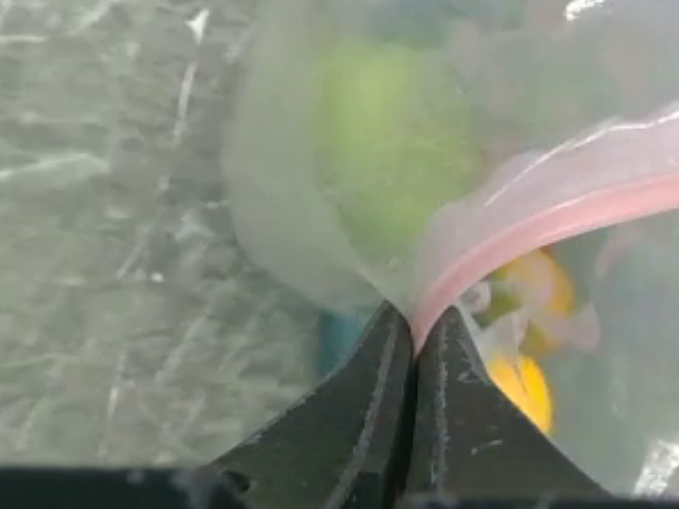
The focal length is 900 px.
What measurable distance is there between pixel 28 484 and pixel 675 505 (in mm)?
24

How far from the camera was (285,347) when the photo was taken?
57.8 cm

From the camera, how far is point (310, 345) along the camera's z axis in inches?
23.19

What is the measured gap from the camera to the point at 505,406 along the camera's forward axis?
0.097 metres

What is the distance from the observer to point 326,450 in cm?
8.6

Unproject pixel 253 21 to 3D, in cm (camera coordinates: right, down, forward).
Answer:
(-5.5, -15.3, 59.4)

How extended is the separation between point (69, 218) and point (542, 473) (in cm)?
46.7

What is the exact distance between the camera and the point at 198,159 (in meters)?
0.561

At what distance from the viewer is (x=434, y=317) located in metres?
0.130

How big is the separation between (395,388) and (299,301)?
484 millimetres

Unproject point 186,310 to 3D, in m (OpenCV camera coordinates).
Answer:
(-0.087, 0.032, 0.546)

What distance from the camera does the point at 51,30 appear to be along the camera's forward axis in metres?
0.522

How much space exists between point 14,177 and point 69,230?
39 mm

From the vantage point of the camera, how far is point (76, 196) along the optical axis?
519 mm

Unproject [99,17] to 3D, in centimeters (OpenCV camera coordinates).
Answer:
(-13.8, -13.9, 53.8)

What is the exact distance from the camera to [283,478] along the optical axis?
7.9 centimetres
